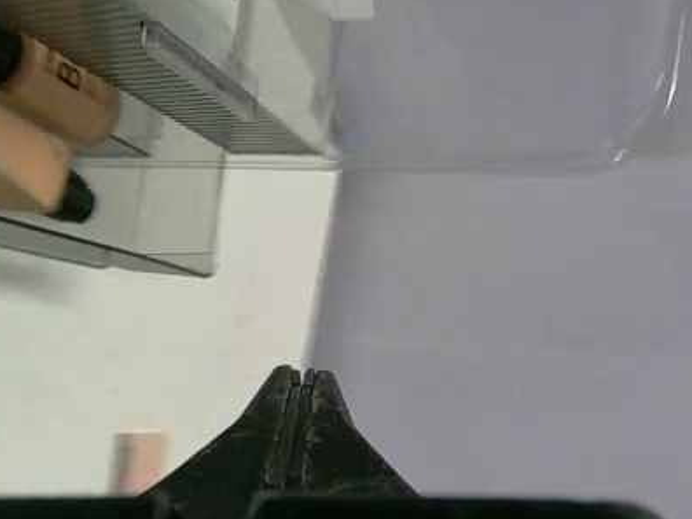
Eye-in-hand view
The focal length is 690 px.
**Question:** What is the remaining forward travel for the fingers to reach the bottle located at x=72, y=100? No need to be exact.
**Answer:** 15 centimetres.

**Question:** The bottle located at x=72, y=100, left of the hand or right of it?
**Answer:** Left.

